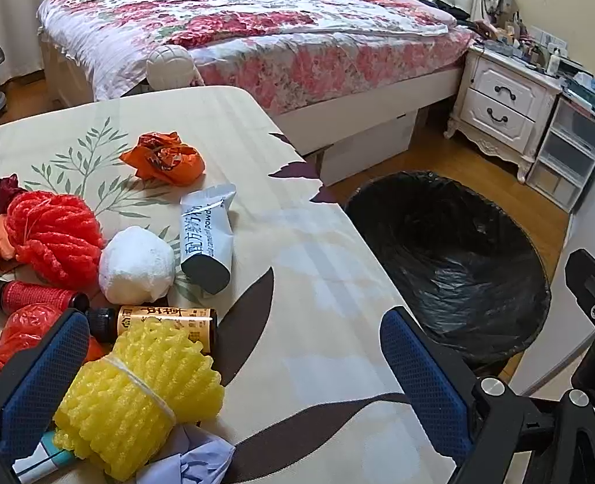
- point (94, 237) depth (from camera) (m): 0.19
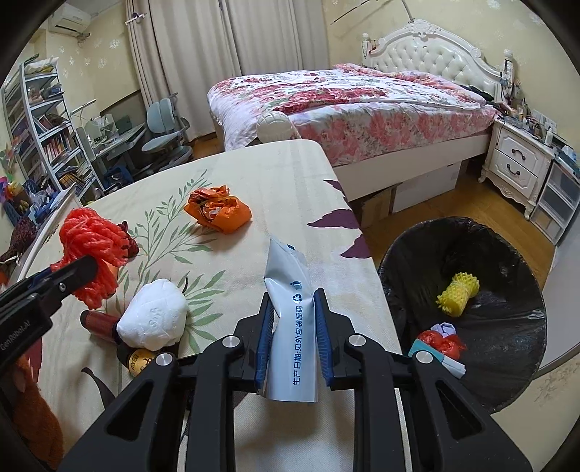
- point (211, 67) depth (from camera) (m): 1.89
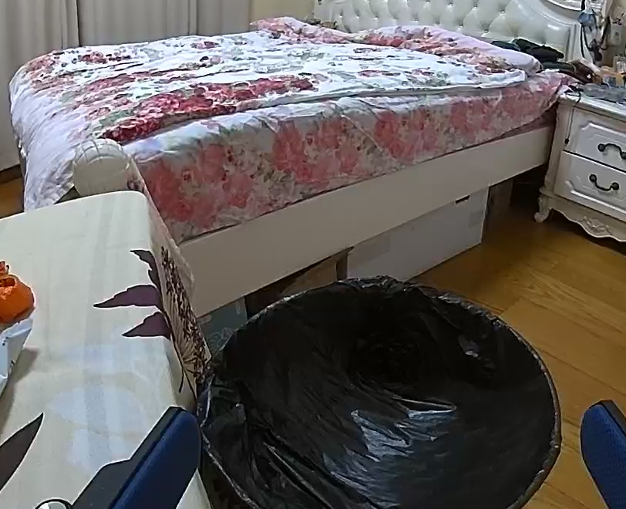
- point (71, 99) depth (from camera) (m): 1.06
